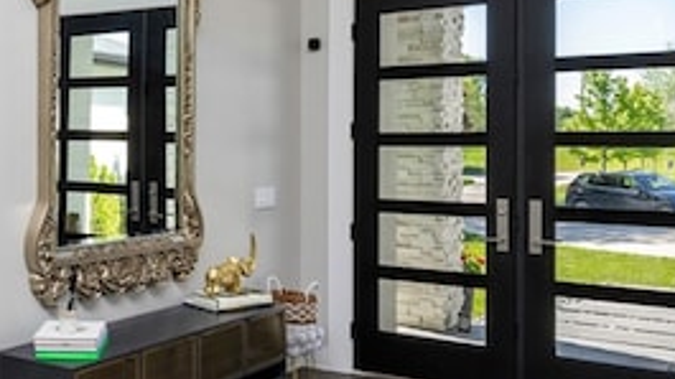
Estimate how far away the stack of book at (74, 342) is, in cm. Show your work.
Edge pixels: (32, 340), (108, 340)
Actual span ≈ 29.0 cm
Apparent span = 108 − 32 = 76 px
Focal length ≈ 840 px
Depth = focal length × actual span ÷ apparent span = 840 × 29.0 ÷ 76 = 320.5 cm
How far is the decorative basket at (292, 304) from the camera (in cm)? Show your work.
Edge pixels: (266, 284), (318, 284)
Actual span ≈ 30.1 cm
Apparent span = 318 − 266 = 52 px
Depth = focal length × actual span ÷ apparent span = 840 × 30.1 ÷ 52 = 486.2 cm
